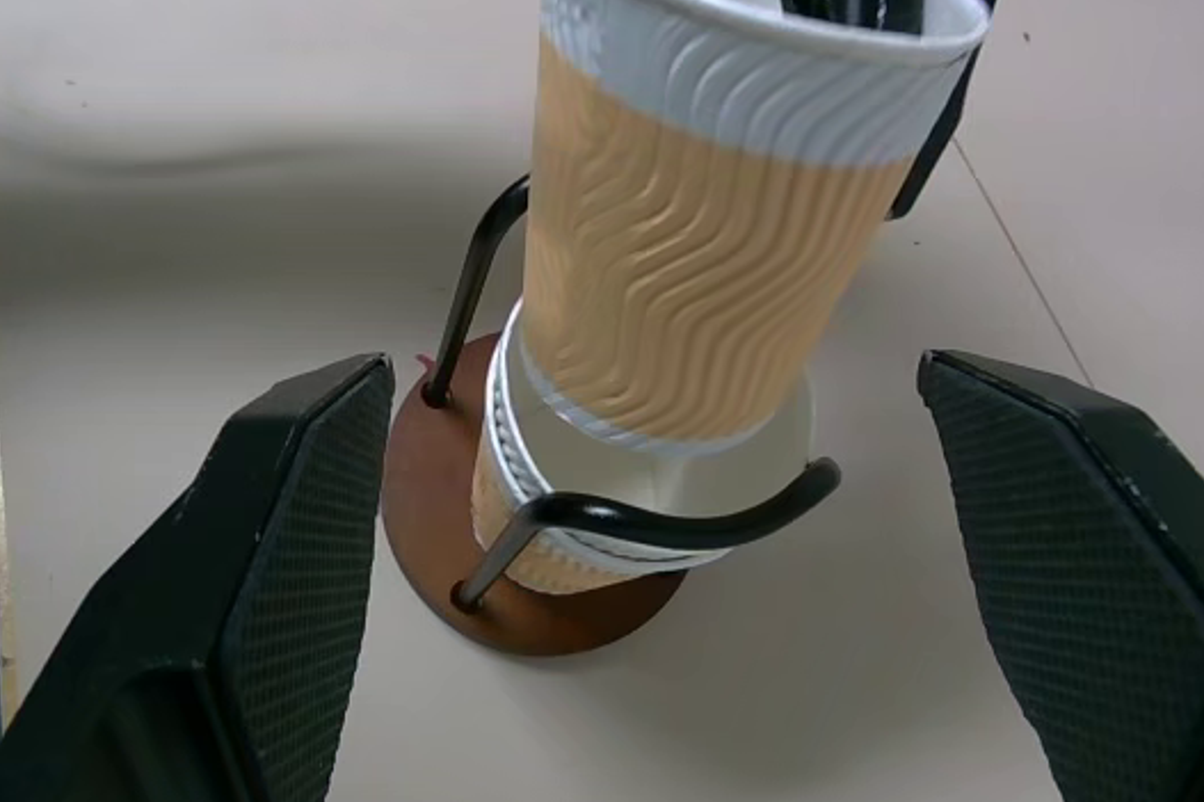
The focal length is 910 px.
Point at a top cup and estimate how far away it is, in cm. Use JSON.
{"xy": [727, 140], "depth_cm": 12.2}
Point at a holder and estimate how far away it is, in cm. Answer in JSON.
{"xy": [453, 574], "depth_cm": 27.6}
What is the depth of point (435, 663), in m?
0.268
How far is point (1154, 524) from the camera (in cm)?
6.6
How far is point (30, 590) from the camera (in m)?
0.251
